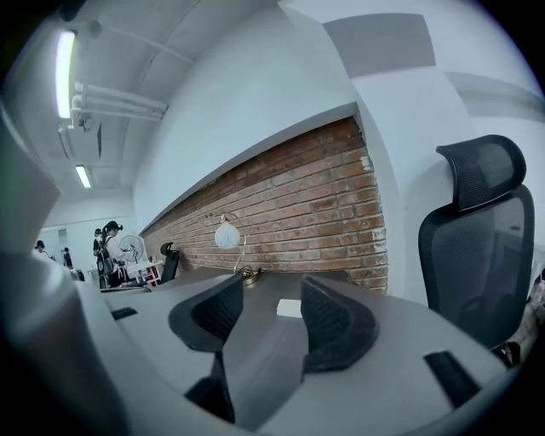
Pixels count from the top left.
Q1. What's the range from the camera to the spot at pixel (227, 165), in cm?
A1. 70.0 cm

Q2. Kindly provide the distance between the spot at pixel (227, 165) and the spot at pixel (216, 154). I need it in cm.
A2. 9.7 cm

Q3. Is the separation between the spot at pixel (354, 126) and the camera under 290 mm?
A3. no

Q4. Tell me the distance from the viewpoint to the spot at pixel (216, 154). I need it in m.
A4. 0.680 m

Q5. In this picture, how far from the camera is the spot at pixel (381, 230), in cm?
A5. 45.7 cm

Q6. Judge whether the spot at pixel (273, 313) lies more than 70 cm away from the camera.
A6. no

